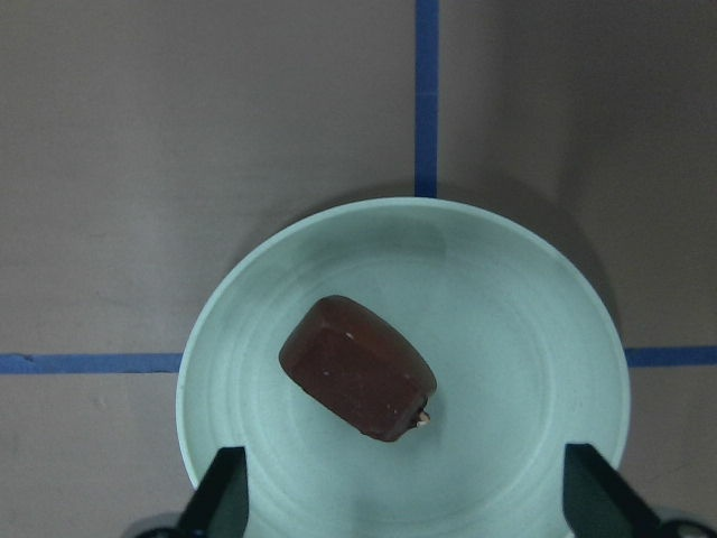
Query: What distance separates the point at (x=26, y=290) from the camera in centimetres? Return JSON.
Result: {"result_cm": 24}
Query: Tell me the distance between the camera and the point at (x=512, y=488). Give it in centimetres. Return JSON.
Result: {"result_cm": 26}
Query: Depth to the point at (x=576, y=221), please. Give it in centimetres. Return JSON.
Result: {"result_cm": 23}
